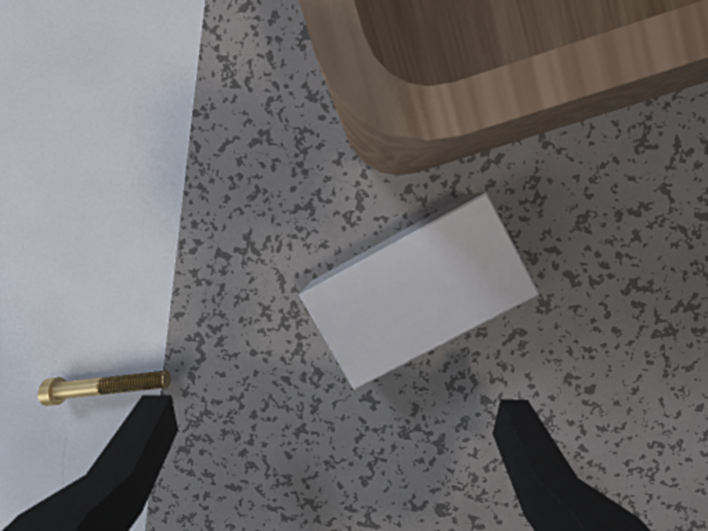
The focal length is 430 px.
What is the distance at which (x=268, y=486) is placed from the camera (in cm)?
15.4

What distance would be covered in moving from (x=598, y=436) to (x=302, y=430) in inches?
3.95

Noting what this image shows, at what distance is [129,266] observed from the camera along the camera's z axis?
147 millimetres

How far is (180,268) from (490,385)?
11.1 cm

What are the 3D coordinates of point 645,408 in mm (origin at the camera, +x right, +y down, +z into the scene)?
(97, 48, 144)

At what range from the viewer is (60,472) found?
6.24 inches

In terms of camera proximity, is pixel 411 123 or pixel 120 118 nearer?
pixel 411 123

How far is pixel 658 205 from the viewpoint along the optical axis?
0.135m

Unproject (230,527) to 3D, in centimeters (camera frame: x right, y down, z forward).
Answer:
(-4.5, 9.5, 15.7)

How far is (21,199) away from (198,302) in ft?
0.225

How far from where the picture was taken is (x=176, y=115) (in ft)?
0.458

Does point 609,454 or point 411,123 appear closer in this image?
point 411,123

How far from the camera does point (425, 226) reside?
117mm

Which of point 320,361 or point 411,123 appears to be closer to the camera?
point 411,123

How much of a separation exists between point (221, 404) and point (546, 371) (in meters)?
0.111

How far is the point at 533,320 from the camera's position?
142 millimetres

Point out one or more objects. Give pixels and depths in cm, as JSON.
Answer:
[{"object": "block", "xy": [418, 289], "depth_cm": 11.9}, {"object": "bolt", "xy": [100, 386], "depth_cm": 14.4}]

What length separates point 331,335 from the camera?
0.399ft
